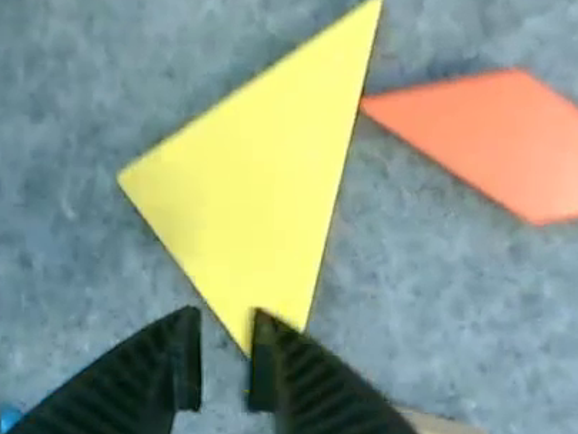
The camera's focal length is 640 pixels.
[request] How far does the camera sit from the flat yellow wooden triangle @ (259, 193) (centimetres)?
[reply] 14.5 cm.
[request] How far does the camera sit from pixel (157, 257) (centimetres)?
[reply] 15.7 cm.
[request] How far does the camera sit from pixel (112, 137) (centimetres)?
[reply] 14.8 cm.
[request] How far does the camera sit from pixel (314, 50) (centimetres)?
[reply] 13.5 cm.
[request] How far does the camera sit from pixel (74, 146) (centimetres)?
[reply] 14.9 cm.
